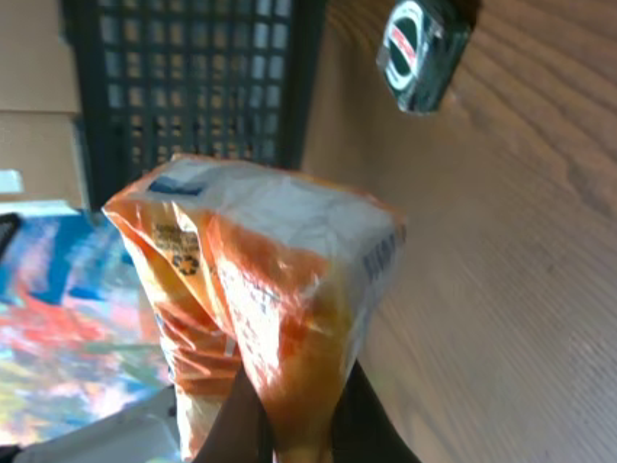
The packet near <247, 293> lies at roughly eight centimetres from the camera.
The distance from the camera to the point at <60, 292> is one hundred ten centimetres.
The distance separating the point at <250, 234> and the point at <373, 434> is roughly four centimetres.
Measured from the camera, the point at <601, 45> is twenty centimetres away.
